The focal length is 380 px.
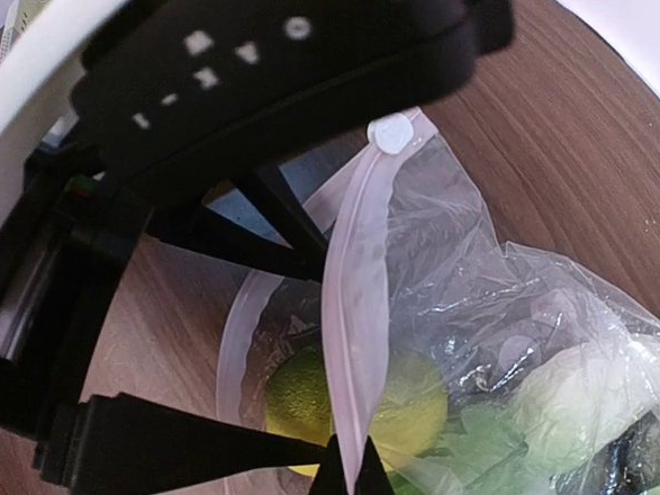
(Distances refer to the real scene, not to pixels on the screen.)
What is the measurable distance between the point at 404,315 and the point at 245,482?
0.396 feet

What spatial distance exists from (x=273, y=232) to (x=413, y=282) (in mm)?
82

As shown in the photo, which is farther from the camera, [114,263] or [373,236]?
[373,236]

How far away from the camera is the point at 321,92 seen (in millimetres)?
33

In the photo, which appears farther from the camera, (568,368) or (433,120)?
(433,120)

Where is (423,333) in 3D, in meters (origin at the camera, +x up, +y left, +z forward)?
(-0.043, -0.047, 0.185)

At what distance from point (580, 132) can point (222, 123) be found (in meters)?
0.29

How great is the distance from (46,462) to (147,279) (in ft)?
0.53

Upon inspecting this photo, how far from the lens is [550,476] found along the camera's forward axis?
0.369ft

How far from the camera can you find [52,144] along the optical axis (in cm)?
7.3

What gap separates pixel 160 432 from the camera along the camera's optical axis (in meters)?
0.06

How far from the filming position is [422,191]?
0.694 feet

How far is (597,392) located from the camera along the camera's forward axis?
117mm

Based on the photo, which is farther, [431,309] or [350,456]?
[431,309]

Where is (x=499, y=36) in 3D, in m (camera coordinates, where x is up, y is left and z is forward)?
(0.020, -0.016, 0.030)

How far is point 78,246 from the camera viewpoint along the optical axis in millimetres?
67

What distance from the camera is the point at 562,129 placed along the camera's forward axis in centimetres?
23.8

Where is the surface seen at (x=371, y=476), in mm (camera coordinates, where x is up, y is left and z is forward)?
(-48, -8, 70)

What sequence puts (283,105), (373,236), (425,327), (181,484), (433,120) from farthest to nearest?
(433,120), (425,327), (373,236), (181,484), (283,105)

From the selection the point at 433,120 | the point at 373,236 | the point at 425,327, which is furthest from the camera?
the point at 433,120

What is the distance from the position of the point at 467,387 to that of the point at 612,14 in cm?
40.9

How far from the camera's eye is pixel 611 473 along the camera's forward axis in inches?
5.17

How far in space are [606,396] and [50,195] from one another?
191 millimetres
